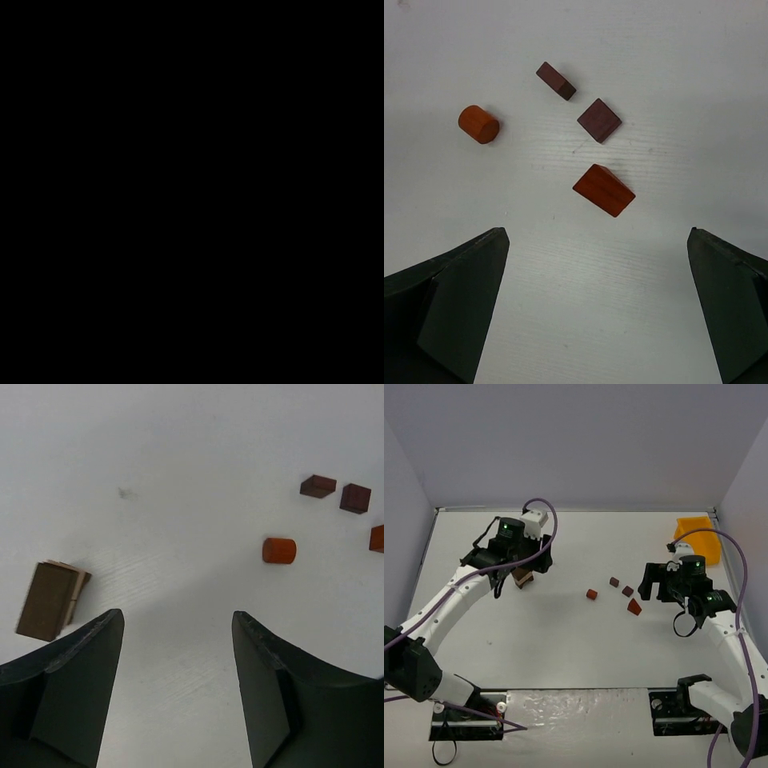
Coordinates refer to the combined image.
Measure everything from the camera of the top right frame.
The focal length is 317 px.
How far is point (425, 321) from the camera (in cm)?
7.9
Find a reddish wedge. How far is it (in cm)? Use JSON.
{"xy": [605, 189], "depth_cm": 28.1}
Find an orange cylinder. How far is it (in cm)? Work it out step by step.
Position in the image: (478, 124)
Opposite edges: (470, 136), (486, 112)
Size in the image = √((486 − 470)² + (136 − 112)²) = 29 px
Actual size ≈ 2.8 cm
Depth = focal length × actual size / size in the image = 317 × 2.8 / 29 = 30.6 cm
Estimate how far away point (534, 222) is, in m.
0.322
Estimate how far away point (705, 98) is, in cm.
28.1
